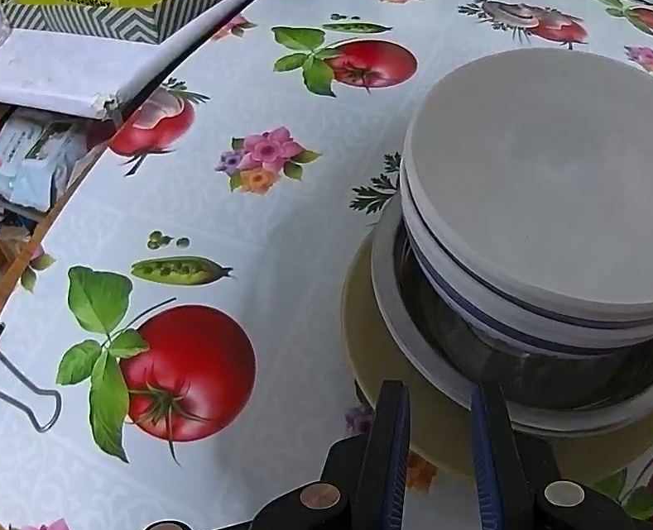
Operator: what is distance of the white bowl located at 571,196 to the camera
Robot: 13.3 cm.
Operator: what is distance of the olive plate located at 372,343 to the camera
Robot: 18.9 cm.
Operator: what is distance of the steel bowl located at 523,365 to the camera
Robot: 14.7 cm.
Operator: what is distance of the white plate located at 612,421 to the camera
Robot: 13.6 cm.
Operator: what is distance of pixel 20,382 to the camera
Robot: 22.3 cm.
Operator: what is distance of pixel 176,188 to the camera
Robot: 28.8 cm.
